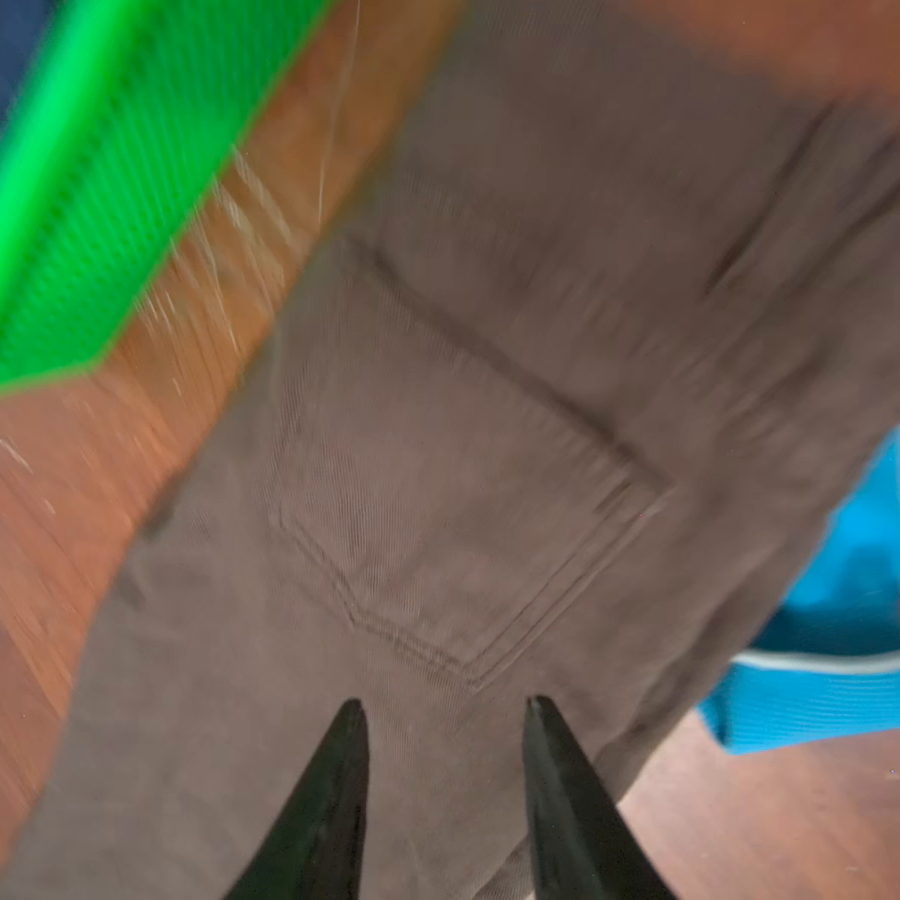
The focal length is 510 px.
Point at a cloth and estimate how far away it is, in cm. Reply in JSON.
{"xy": [637, 298], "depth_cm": 16.6}
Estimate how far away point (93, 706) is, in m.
0.32
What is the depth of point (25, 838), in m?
0.36
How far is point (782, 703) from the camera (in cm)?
16.1
